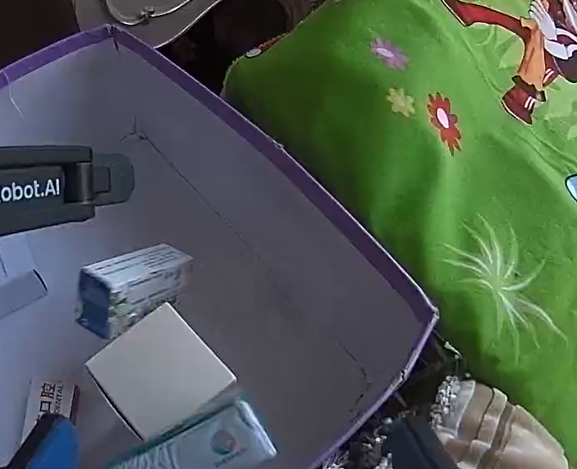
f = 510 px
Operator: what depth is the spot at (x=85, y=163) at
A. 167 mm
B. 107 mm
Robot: B
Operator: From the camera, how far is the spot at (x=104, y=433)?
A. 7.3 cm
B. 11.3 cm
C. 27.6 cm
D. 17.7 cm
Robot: C
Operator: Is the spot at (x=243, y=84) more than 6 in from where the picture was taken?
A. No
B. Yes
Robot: B
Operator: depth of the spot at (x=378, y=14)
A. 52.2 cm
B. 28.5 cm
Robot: B
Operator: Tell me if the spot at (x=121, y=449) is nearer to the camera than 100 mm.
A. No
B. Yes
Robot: A
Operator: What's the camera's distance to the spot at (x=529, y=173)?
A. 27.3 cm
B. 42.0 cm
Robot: A
